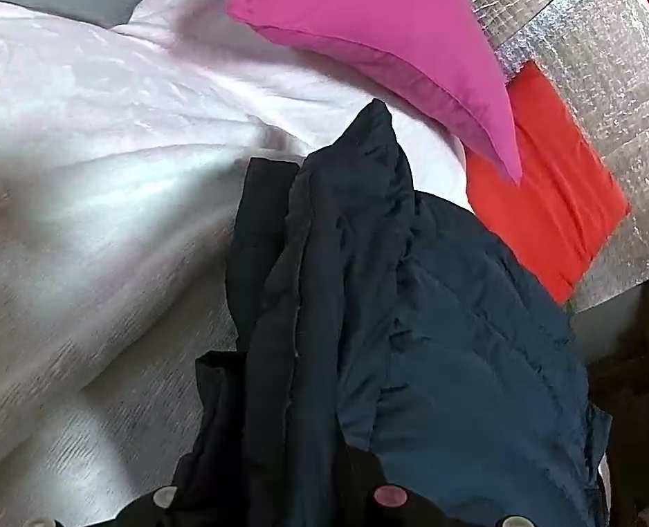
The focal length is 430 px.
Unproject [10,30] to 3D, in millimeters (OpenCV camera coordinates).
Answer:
(-200, -166, 195)

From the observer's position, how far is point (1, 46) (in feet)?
0.61

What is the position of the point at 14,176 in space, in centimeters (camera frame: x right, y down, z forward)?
(-13.5, -4.3, 15.1)

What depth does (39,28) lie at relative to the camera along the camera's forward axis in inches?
8.55

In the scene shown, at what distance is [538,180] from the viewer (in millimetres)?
688

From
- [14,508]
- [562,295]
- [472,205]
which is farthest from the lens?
[562,295]

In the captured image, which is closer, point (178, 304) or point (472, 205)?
point (178, 304)

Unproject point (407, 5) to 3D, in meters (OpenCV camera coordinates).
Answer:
(0.073, -0.208, 0.295)

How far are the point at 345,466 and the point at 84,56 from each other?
11.47 inches

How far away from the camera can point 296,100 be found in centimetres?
37.9

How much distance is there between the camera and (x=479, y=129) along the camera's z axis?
0.40m

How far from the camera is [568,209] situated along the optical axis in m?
0.71

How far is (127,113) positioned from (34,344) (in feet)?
0.52

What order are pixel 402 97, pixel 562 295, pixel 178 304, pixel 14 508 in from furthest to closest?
pixel 562 295 > pixel 402 97 > pixel 178 304 > pixel 14 508

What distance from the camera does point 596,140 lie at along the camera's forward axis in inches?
29.00

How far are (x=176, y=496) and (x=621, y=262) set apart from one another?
3.495 feet

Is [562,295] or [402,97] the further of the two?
[562,295]

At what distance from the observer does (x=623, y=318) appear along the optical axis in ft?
3.04

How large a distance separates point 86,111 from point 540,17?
0.81m

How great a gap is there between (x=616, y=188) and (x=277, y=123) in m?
0.77

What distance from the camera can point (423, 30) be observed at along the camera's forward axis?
1.012 feet

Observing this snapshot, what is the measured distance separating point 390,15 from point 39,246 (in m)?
0.29
